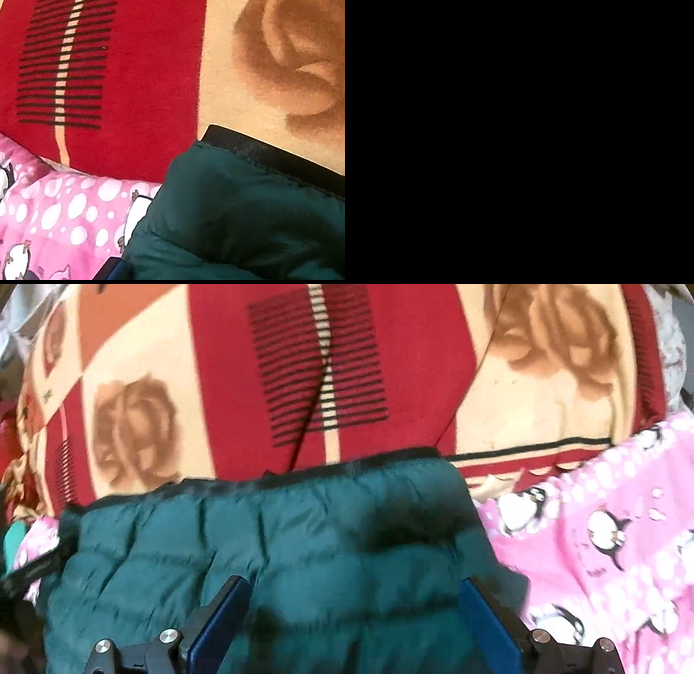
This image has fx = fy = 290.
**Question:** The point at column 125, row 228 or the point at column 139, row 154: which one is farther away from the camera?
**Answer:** point at column 139, row 154

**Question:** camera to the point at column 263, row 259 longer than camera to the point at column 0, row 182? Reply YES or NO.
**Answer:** NO

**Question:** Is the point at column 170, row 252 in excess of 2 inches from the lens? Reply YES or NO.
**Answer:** YES

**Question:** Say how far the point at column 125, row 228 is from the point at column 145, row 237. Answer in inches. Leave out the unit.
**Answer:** 2.9

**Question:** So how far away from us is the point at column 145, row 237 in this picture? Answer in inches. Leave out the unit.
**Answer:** 4.9

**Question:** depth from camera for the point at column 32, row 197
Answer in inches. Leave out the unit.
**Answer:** 9.0

